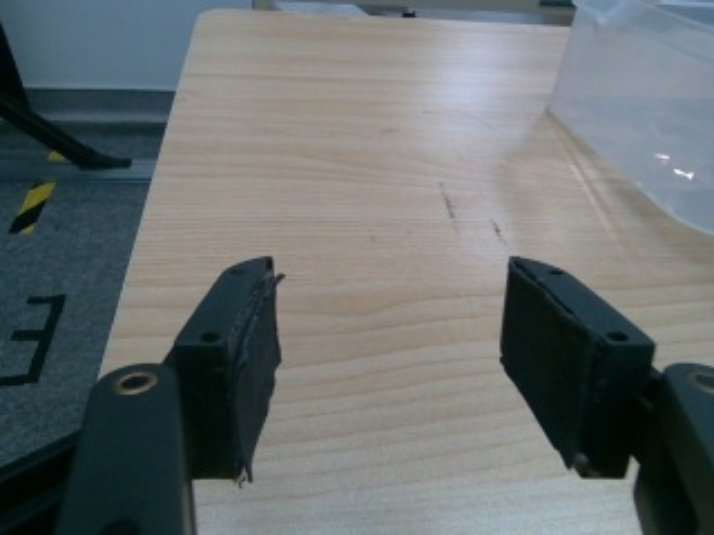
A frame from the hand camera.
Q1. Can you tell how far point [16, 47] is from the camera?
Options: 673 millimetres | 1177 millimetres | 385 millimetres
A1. 1177 millimetres

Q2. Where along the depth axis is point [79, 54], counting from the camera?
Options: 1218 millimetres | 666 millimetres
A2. 1218 millimetres

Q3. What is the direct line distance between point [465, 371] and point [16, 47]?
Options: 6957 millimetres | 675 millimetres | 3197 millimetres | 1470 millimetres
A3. 1470 millimetres

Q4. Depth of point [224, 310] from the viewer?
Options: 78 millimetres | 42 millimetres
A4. 78 millimetres

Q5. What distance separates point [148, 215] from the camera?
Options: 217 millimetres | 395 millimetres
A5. 217 millimetres

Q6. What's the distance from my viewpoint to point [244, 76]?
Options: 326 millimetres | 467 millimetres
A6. 326 millimetres

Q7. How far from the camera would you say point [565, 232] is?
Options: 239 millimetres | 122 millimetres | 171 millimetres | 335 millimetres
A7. 239 millimetres

